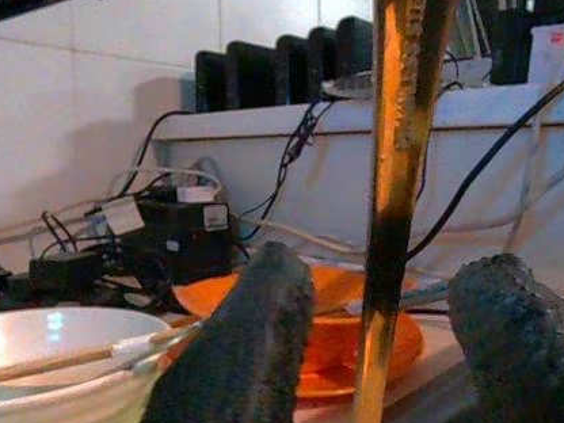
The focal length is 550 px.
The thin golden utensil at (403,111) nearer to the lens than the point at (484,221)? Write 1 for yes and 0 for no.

1

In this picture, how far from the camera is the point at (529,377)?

6.9 centimeters

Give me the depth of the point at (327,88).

60.4 centimeters

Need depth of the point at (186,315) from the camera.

59.0 centimeters

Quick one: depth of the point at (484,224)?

48.6 centimeters

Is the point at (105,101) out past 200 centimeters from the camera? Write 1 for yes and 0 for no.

0

